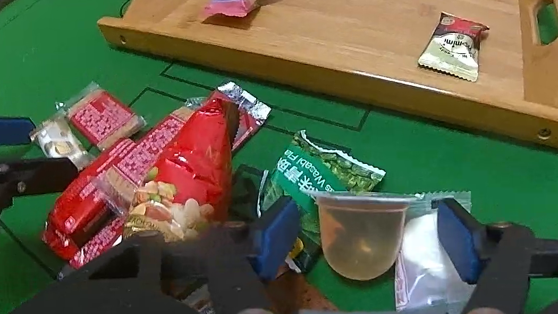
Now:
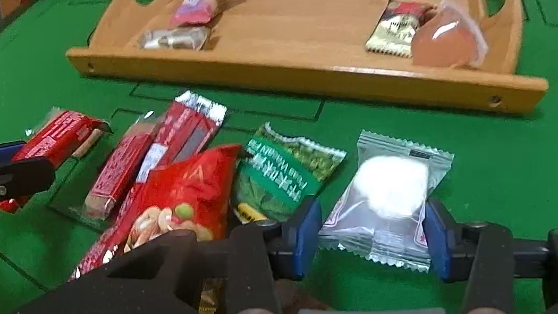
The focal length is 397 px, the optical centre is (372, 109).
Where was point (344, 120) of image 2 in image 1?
[388, 133]
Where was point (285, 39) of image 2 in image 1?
[332, 39]
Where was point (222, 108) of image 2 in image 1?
[266, 107]
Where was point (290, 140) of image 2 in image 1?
[327, 152]
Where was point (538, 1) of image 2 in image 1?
out of view
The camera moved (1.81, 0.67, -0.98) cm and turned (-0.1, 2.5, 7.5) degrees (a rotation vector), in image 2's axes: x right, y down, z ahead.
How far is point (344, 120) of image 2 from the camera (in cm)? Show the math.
In image 1: (388, 133)
Lens distortion: small
Corrected for the turn = (388, 133) rotated by (0.1, -2.5, -7.5) degrees = (374, 131)
Disparity in x = 374 - 344 = 30 px
Pixels from centre = 374 - 372 = 2 px
Depth = (focal length * move right - pixels from centre * move ahead) / disparity = (397 * 1.81 - 2 * (-0.98)) / 30 = (718.57 - (-1.96)) / 30 = 720.53 / 30 = 24.0 cm
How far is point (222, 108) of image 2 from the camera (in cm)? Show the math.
In image 1: (266, 107)
Lens distortion: too large to triangulate
Depth by eye: about 24.2 cm
